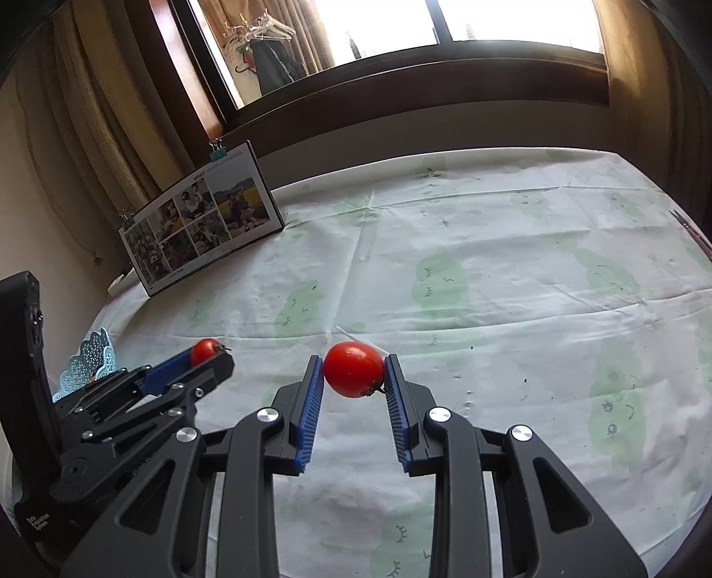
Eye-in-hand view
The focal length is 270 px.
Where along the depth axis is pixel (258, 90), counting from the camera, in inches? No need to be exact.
About 49 in.
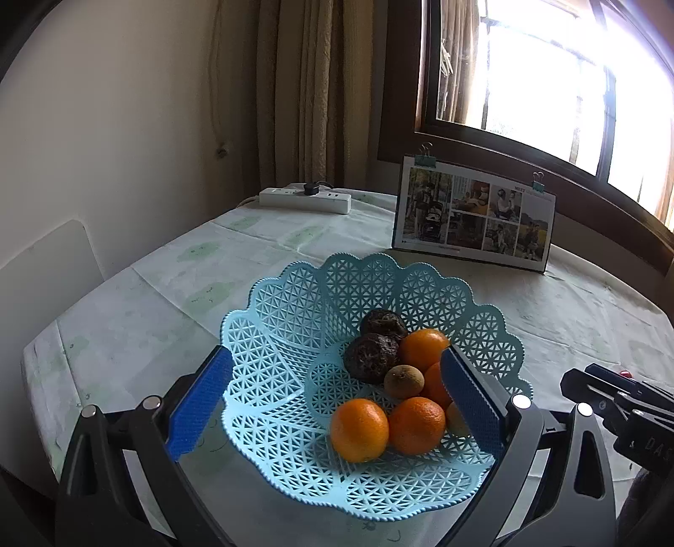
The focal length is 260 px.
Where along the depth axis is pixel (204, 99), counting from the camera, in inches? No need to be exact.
About 22 in.
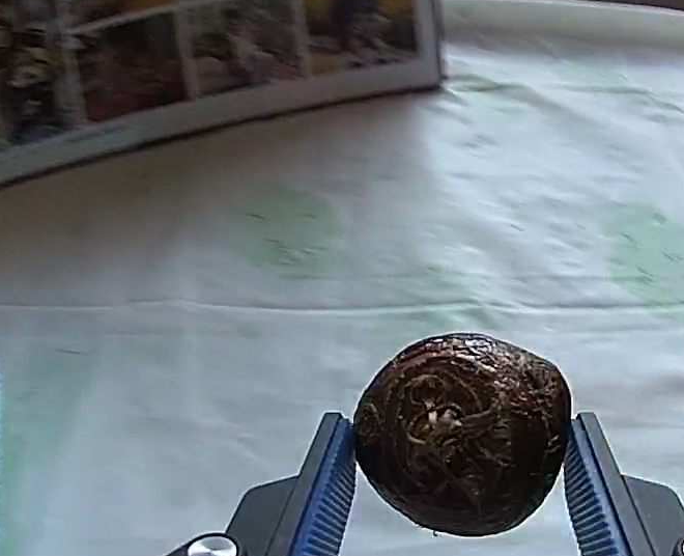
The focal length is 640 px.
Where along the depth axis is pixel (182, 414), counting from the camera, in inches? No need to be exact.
About 8 in.
